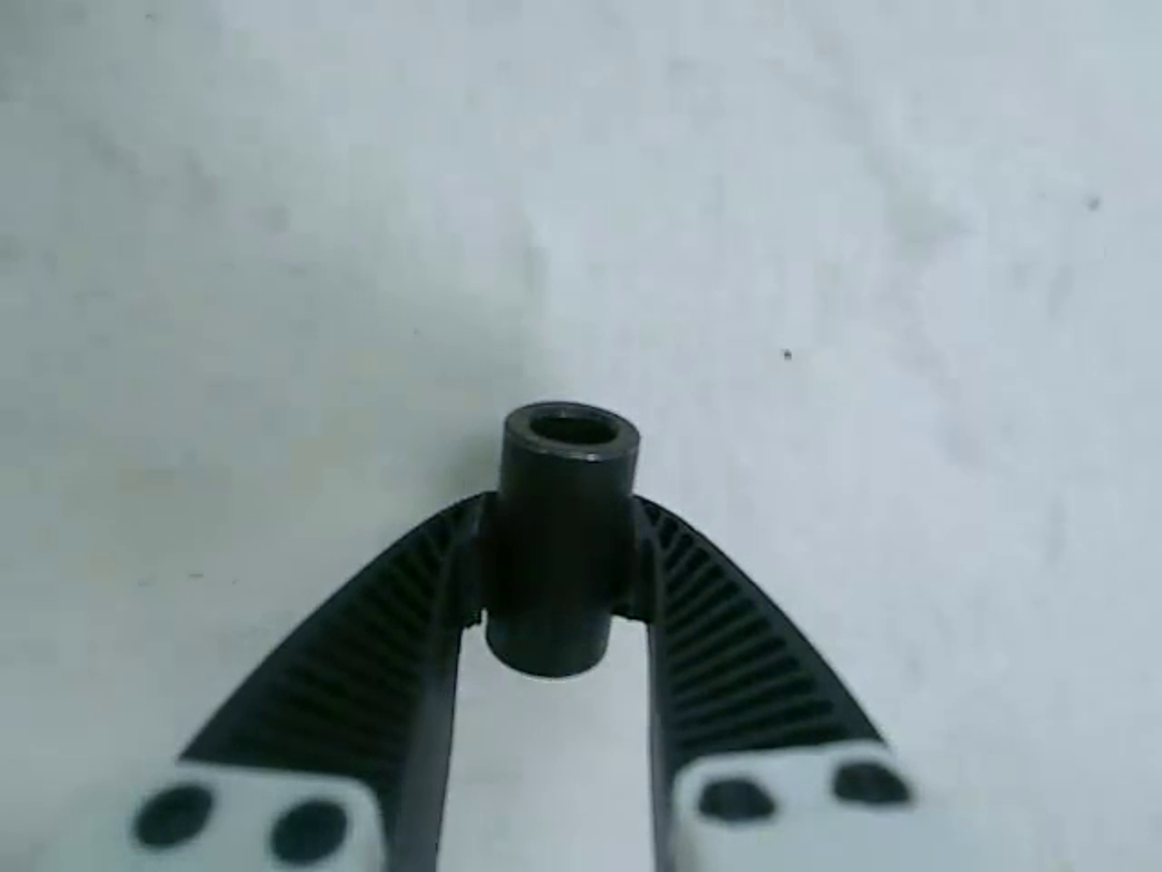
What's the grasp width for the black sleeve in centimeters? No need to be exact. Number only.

2

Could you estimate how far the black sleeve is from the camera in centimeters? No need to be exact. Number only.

11

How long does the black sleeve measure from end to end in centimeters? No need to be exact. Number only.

4

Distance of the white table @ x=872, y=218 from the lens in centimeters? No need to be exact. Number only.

13

